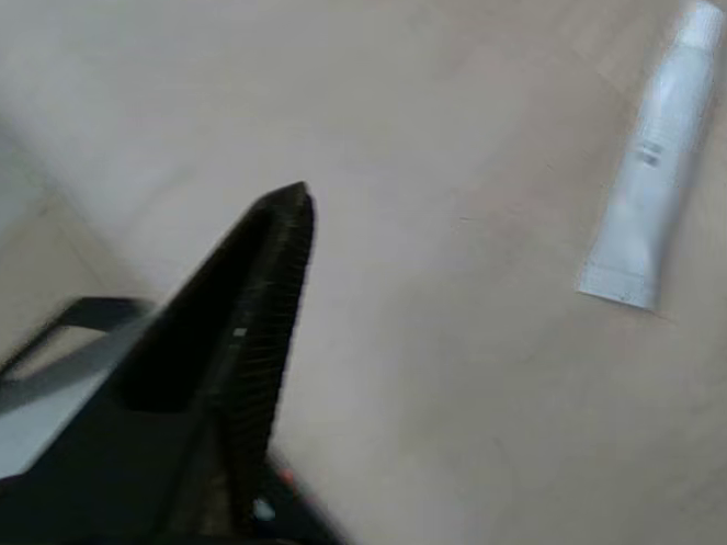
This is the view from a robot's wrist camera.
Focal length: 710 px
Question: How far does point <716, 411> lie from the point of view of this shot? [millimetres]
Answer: Approximately 151 millimeters

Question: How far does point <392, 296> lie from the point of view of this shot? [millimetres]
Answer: Approximately 175 millimeters

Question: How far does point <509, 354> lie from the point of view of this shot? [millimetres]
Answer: Approximately 165 millimeters

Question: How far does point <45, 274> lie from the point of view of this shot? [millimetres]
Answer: Approximately 1158 millimeters

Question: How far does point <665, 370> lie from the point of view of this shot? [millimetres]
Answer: Approximately 155 millimeters

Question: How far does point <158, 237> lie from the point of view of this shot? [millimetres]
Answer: Approximately 196 millimeters

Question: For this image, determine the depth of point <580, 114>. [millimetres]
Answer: Approximately 167 millimeters

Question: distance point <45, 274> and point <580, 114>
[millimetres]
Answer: Approximately 1125 millimeters

